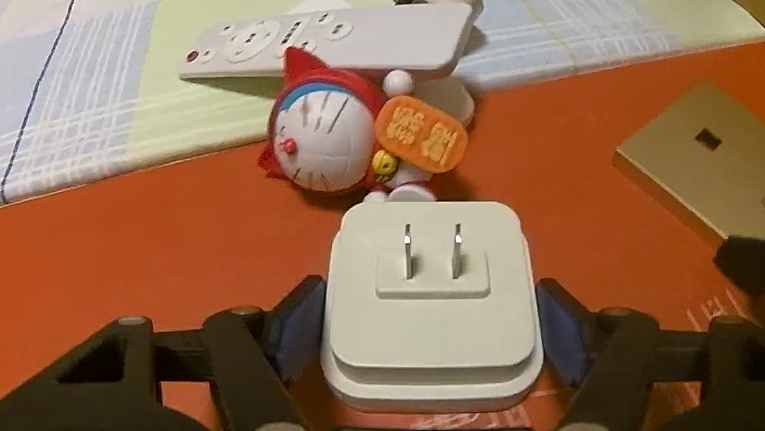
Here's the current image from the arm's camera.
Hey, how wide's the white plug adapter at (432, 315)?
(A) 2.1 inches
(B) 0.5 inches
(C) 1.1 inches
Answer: A
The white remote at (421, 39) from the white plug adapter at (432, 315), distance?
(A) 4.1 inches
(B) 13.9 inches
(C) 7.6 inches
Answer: A
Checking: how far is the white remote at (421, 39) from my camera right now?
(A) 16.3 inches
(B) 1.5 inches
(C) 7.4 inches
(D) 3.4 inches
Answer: C
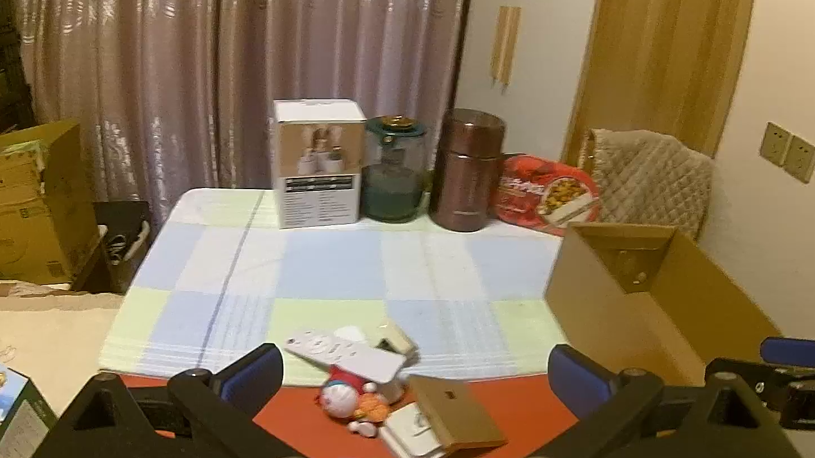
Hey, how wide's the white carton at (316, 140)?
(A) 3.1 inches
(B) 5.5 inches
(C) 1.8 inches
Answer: B
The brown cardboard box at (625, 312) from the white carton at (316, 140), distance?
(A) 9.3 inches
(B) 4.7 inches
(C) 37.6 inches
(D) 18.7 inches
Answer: D
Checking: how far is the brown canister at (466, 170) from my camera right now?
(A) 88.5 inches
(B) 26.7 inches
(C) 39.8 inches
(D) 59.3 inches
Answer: B
